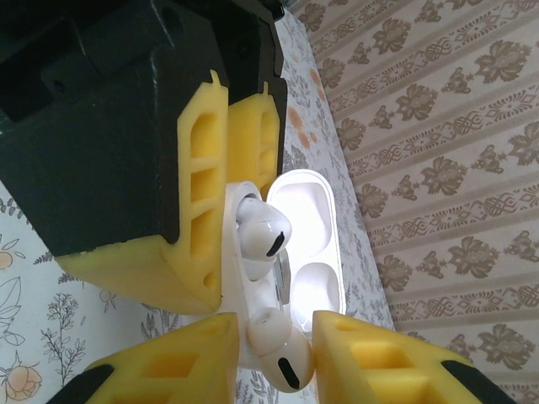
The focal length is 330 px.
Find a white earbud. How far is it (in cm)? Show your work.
Pixel: (283, 349)
Edge pixels: (259, 359), (305, 338)
Size in pixels = sqrt((305 - 259)**2 + (359 - 338)**2) = 51 px
Actual size ~ 1.3 cm
Depth = focal length * actual size / size in pixels = 330 * 1.3 / 51 = 8.4 cm
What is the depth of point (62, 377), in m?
0.203
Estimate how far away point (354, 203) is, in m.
0.634
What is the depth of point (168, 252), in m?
0.067
